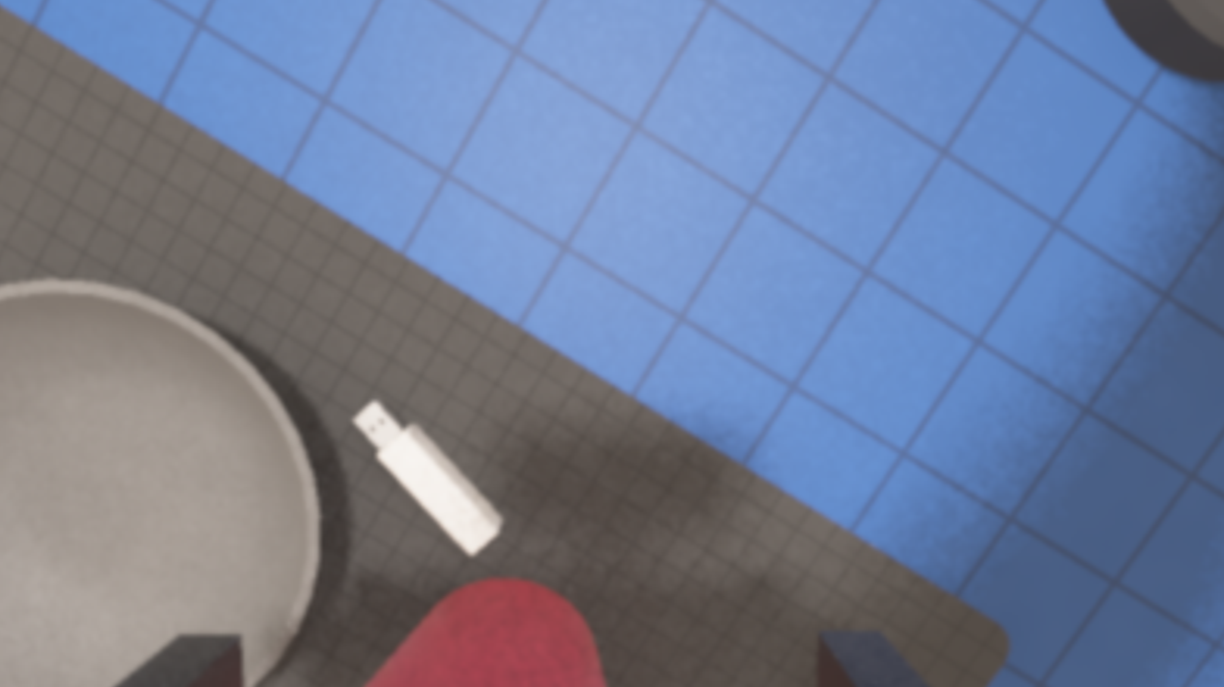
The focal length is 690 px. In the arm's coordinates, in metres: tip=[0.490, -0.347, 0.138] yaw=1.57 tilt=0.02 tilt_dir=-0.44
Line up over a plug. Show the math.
Plug: at (429, 476)
Going straight down, the gripper lands at: (560, 503)
Gap right in the image ≈ -0.037 m
Gap up in the image ≈ 0.012 m
Image right, in the arm's axes = (cos(yaw), sin(yaw)) = (cos(1.57), sin(1.57)) = (0.001, 1.000)
Image up, in the arm's axes = (-sin(yaw), cos(yaw)) = (-1.000, 0.001)
Move = gap right × image right + gap up × image up = -0.037 × (0.001, 1.000) + 0.012 × (-1.000, 0.001) = (-0.012, -0.037) m
Target = tip + move = (0.490, -0.347) + (-0.012, -0.037) = (0.478, -0.384) m
Length of the move = √((-0.012)² + (-0.037)²) = 0.039 m
Lined up before moving (within 0.02 m)? 0.039 ≥ 0.02, so no
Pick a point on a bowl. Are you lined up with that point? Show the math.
Bowl: at (70, 498)
Going straight down, the gripper lands at: (560, 503)
Gap right in the image ≈ -0.146 m
Gap up in the image ≈ 0.003 m
Image right, in the arm's axes = (cos(yaw), sin(yaw)) = (cos(1.57), sin(1.57)) = (0.001, 1.000)
Image up, in the arm's axes = (-sin(yaw), cos(yaw)) = (-1.000, 0.001)
Move = gap right × image right + gap up × image up = -0.146 × (0.001, 1.000) + 0.003 × (-1.000, 0.001) = (-0.003, -0.146) m
Target = tip + move = (0.490, -0.347) + (-0.003, -0.146) = (0.487, -0.493) m
Length of the move = √((-0.003)² + (-0.146)²) = 0.146 m
Lined up (within 0.02 m)? 0.146 ≥ 0.02, so no
